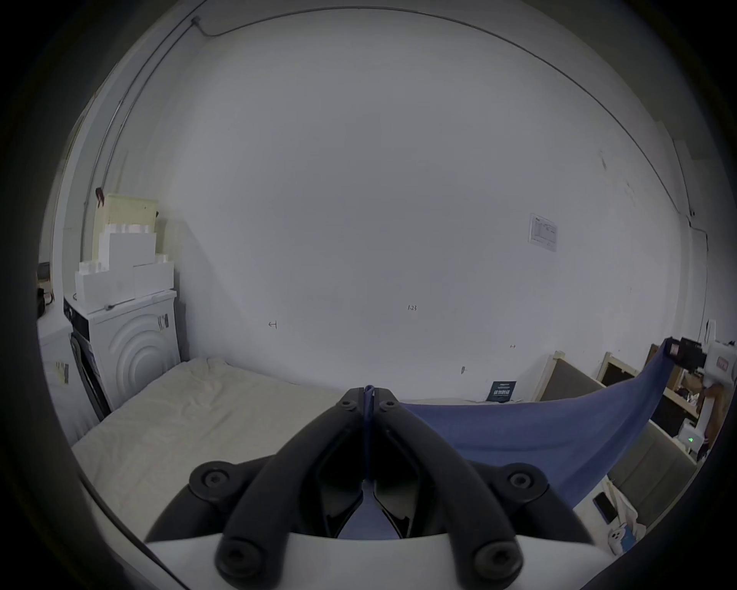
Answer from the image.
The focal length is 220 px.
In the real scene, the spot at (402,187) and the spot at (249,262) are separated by 797mm, point to point.
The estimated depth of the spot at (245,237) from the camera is 928mm.
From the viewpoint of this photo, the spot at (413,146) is 839mm away.
